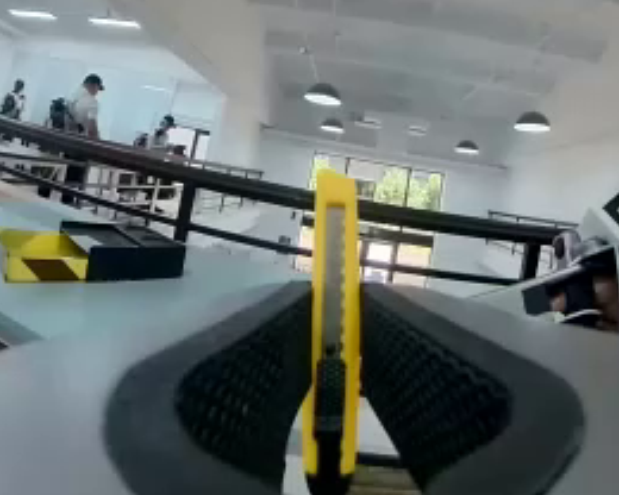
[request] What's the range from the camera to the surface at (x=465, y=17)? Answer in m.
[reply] 3.82 metres.
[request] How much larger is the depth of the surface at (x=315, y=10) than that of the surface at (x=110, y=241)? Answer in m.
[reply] 3.44 metres.
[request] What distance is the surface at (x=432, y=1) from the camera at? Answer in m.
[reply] 3.66 metres.
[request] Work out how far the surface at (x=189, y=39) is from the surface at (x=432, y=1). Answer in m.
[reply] 3.14 metres.
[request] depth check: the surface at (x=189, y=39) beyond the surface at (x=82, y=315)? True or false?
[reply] True.
